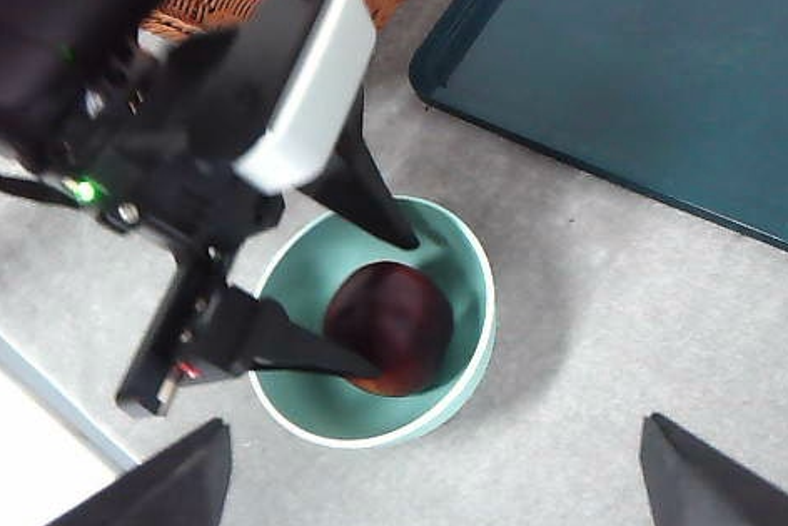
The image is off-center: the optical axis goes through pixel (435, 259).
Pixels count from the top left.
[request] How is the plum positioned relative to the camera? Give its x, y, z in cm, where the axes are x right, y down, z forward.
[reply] (-2.1, 2.8, 32.4)
